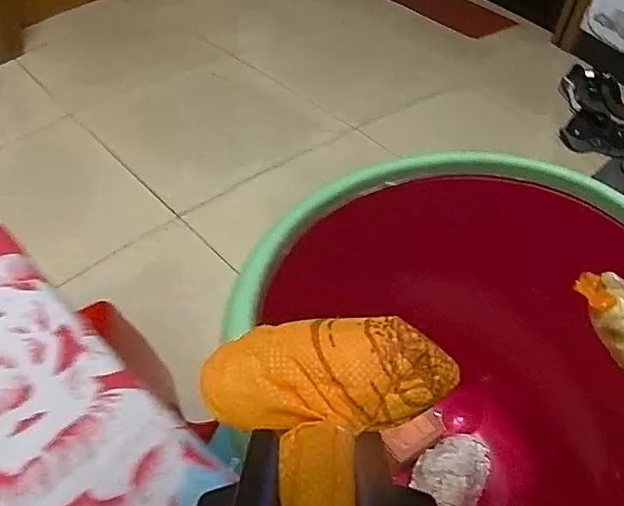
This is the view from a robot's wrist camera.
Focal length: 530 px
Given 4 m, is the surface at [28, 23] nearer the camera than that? Yes
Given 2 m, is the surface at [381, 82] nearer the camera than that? Yes
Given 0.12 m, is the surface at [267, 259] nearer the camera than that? No
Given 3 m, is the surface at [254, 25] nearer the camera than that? Yes
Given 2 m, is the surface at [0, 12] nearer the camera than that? Yes
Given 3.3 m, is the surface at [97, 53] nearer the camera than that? Yes
